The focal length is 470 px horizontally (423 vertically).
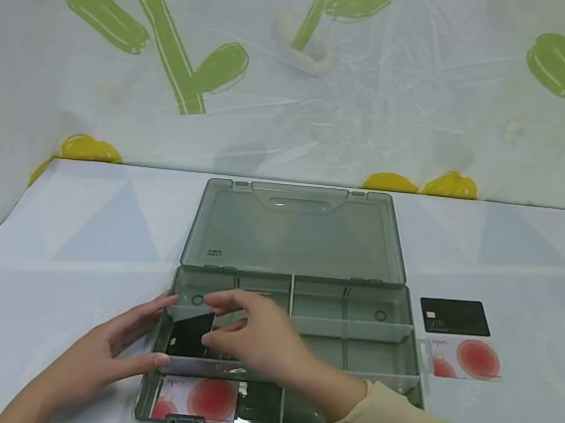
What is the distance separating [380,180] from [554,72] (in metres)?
0.301

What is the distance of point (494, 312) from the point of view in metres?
0.633

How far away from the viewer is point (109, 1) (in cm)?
58.8

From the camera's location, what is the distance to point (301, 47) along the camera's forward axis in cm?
61.2

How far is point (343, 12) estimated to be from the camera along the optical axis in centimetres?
56.6

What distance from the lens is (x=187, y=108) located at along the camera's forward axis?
27.74 inches

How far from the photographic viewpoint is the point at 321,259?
25.75 inches

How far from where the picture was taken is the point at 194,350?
0.560 m

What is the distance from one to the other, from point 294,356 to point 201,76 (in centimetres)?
44.5

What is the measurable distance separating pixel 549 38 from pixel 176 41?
487 mm

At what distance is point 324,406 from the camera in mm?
429

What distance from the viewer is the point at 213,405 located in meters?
0.536

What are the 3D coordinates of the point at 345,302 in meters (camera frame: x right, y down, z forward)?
(0.084, 0.133, 0.632)

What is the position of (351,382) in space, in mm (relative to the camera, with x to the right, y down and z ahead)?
(60, 165, 425)

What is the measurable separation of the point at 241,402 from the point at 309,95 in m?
0.447

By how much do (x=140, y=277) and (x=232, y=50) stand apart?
1.202ft

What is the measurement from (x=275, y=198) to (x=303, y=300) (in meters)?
0.193

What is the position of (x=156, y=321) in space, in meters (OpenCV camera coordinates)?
(-0.147, 0.141, 0.568)
